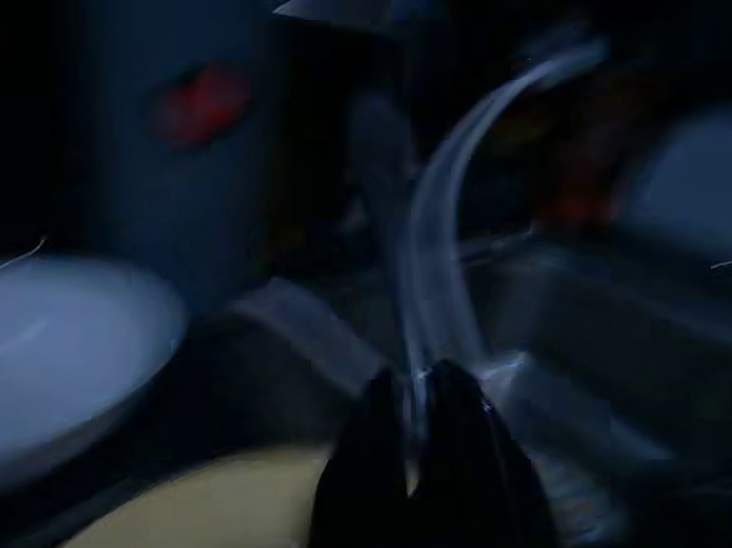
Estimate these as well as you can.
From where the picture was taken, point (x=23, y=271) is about 29.9 centimetres away.
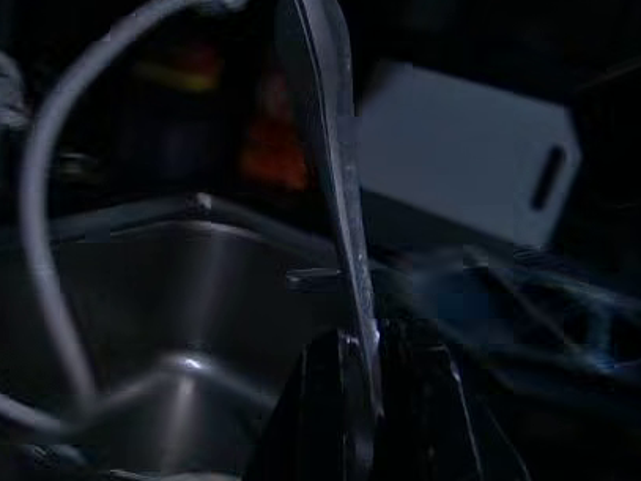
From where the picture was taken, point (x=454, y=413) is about 8.4 centimetres away.
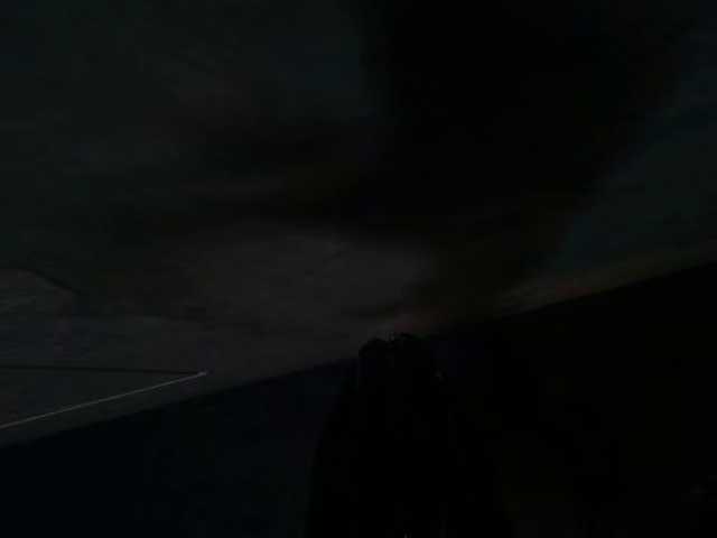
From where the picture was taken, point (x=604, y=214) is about 18.3 centimetres away.
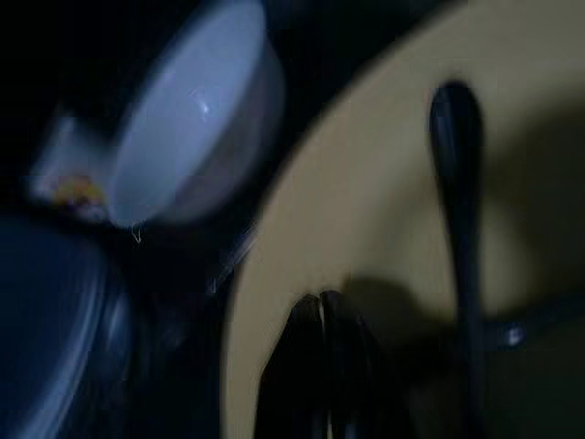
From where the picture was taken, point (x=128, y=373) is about 23.4 centimetres away.
